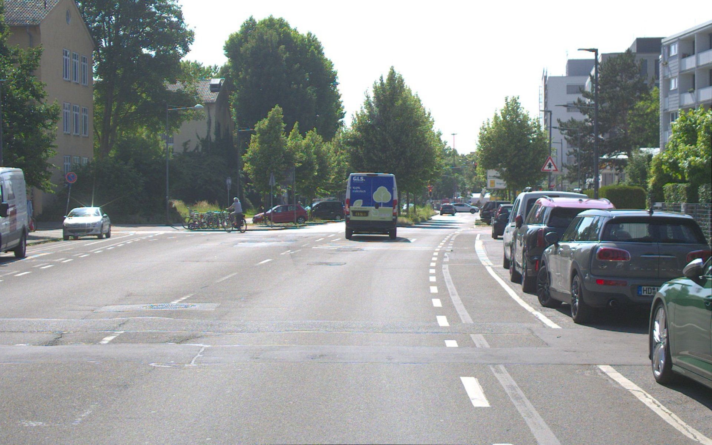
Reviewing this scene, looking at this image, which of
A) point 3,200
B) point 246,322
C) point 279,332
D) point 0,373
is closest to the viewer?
point 0,373

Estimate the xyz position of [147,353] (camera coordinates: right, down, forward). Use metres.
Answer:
(-1.96, 1.28, 12.07)

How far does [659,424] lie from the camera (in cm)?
865

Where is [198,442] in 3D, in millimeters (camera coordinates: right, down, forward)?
(-944, 1363, 7749)

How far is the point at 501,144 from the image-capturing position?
261ft

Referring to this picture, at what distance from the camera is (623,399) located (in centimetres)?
964

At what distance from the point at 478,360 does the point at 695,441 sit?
3.84 m

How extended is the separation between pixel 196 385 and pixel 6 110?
1854 inches

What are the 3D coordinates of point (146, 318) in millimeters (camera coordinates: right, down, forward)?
(-2497, 1206, 15295)

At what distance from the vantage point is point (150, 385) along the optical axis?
400 inches

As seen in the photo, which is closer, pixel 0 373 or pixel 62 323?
pixel 0 373

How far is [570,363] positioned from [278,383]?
3.09 metres

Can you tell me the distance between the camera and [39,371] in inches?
423

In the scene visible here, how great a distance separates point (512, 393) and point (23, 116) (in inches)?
1945

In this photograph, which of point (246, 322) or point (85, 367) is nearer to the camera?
point (85, 367)

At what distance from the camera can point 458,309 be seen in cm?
1706

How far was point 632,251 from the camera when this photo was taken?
1545 cm

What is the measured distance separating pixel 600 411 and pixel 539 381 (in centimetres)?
160

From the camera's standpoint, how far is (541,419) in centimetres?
883

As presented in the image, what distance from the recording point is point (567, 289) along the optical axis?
18.0 metres

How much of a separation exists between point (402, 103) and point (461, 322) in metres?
64.9

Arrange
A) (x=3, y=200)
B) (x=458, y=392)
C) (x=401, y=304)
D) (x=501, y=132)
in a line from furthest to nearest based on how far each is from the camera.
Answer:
(x=501, y=132) > (x=3, y=200) > (x=401, y=304) > (x=458, y=392)

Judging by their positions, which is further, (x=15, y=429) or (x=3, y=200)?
(x=3, y=200)
